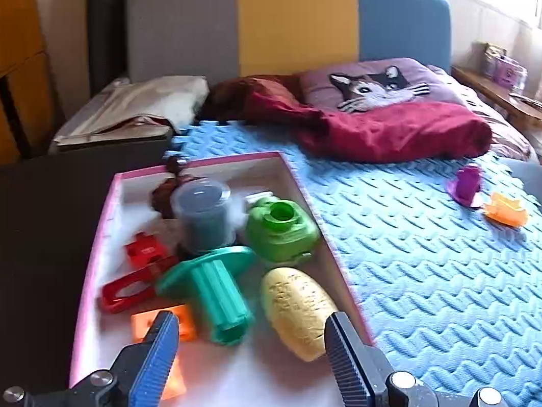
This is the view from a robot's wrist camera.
The green bottle at (282, 233) is roughly fifty-eight millimetres across.
The green bottle at (282, 233) lies at roughly two hundred thirty-seven millimetres from the camera.
The egg at (297, 305) appears at a camera distance of one hundred ninety-eight millimetres.
